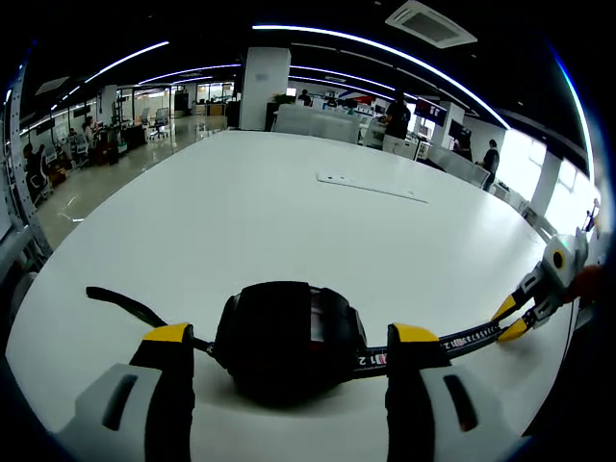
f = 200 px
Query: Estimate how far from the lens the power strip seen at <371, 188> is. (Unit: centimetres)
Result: 45.3 cm.
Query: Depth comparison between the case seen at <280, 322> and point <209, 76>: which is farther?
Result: Point <209, 76>.
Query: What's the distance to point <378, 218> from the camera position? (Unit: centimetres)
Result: 33.9 cm.
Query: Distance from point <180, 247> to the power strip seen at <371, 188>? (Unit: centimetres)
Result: 41.2 cm.
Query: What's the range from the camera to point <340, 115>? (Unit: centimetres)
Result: 94.6 cm.
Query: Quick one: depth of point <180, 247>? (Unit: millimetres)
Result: 217 mm.
